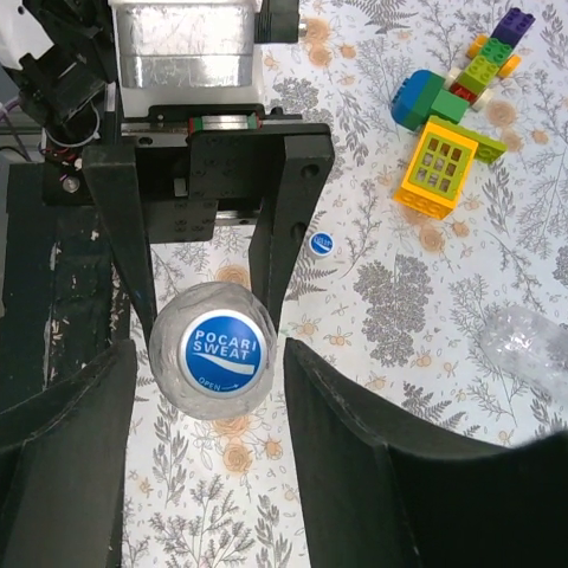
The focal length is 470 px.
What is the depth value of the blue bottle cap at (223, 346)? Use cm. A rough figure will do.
15
